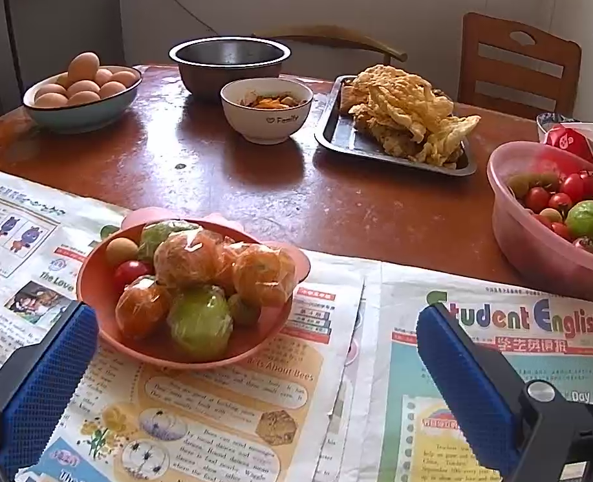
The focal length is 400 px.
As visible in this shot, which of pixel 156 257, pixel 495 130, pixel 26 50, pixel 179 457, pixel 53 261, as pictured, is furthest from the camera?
pixel 26 50

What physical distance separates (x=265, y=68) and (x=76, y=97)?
268mm

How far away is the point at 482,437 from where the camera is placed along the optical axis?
7.5 centimetres

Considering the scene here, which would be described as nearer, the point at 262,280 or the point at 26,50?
the point at 262,280

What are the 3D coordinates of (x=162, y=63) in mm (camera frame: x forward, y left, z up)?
(1236, 464, 620)

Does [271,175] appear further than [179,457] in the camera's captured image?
Yes

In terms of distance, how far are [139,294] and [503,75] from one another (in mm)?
1137

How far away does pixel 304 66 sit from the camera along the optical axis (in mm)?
1231

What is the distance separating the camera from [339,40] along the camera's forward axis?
1.145 meters

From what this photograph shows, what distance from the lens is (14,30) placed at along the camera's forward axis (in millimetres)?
662

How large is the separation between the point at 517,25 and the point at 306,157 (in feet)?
3.117

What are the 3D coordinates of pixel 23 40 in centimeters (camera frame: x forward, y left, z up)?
(70.6, 66.0, 47.7)

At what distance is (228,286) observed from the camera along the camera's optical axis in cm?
26.9

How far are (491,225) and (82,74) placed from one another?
0.578m

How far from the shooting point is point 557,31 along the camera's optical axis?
999mm

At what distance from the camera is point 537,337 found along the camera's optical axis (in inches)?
10.77

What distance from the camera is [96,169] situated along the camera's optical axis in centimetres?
41.2

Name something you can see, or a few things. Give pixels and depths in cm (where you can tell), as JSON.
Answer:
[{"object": "pink bowl", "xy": [559, 269], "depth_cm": 28.9}, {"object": "orange plate", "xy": [158, 353]}]
